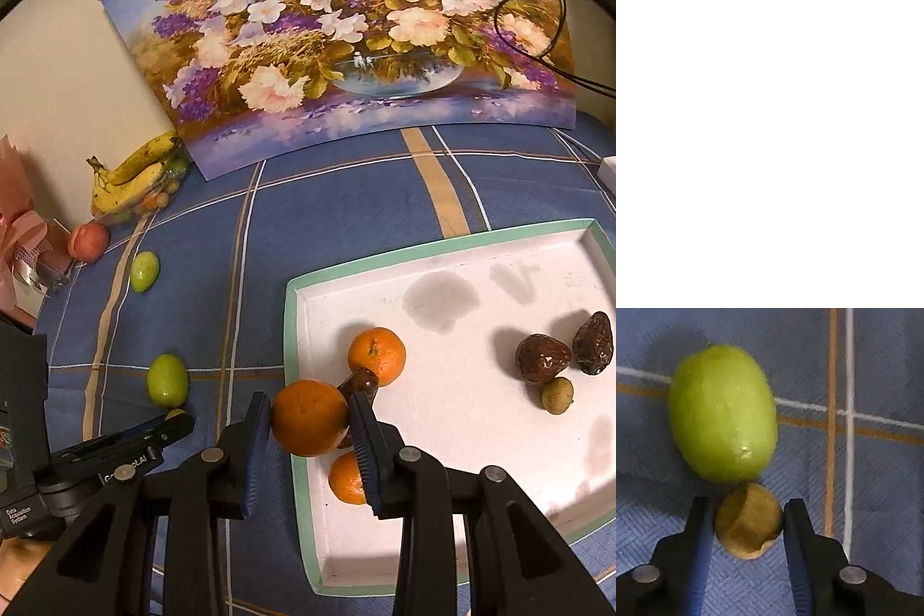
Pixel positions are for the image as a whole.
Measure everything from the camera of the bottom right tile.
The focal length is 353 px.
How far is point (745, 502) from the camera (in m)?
0.117
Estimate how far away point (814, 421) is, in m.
0.152
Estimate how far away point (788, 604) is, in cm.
13.1
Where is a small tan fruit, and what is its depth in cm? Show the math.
Position in the image: (748, 520)
Endpoints: (722, 547), (773, 495)
Size in pixels = √((773 - 722)² + (547 - 495)²) = 73 px
Physical size ≈ 2.6 cm
Depth = focal length × physical size / size in pixels = 353 × 2.6 / 73 = 12.6 cm
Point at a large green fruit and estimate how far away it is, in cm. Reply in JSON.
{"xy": [722, 419], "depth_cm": 11.1}
